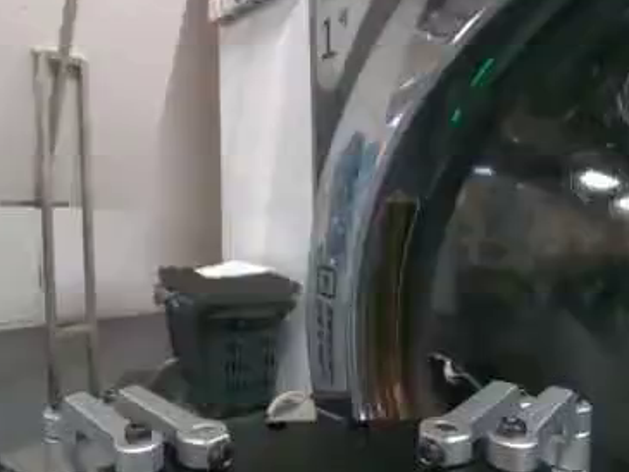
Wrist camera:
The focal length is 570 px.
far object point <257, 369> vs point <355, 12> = point <257, 369>
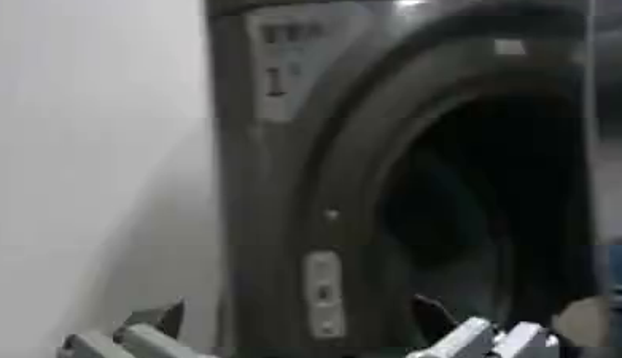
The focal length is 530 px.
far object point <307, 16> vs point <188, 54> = point <188, 54>
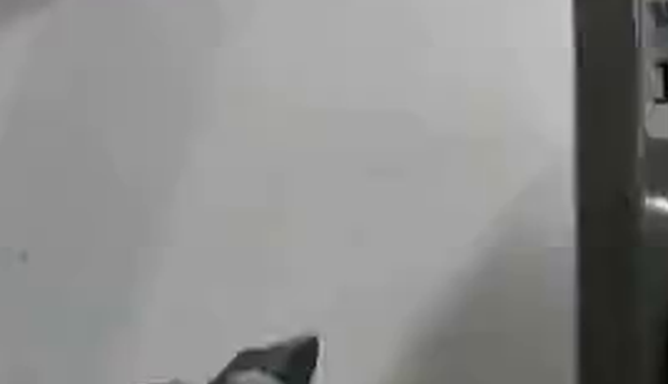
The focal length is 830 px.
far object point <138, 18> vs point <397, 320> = point <138, 18>
